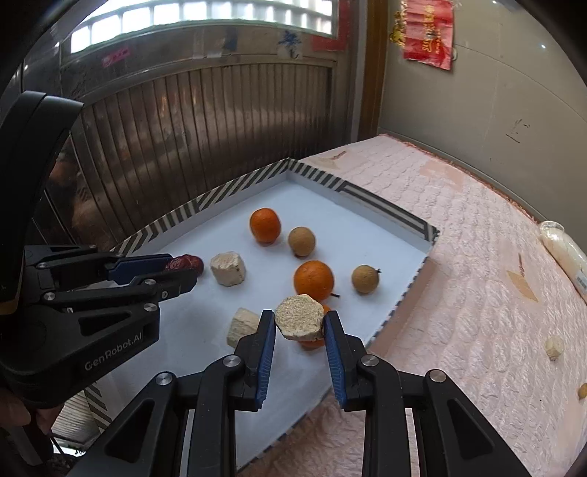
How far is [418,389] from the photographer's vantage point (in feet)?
0.20

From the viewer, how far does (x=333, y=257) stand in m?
0.22

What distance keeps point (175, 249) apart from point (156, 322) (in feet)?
0.51

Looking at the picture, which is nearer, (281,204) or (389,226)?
(389,226)

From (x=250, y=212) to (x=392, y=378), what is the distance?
237 millimetres

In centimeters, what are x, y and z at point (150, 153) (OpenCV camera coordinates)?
(-24.6, -18.2, 29.7)

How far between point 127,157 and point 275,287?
1.084 feet

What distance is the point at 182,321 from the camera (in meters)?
0.17

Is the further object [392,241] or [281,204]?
[281,204]

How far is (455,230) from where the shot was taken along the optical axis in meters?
0.26

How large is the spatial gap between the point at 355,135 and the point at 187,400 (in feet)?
2.59

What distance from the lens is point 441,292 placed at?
18.9 centimetres

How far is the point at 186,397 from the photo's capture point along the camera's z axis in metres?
0.06

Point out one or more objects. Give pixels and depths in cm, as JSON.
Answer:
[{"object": "beige crumbly chunk", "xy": [299, 321], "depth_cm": 11.3}]

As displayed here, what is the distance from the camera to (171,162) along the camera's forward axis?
33.9 centimetres

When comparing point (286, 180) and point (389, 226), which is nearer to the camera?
point (389, 226)

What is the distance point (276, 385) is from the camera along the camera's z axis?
0.450 feet

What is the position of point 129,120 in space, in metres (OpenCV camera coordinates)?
(-0.261, -0.222, 0.232)
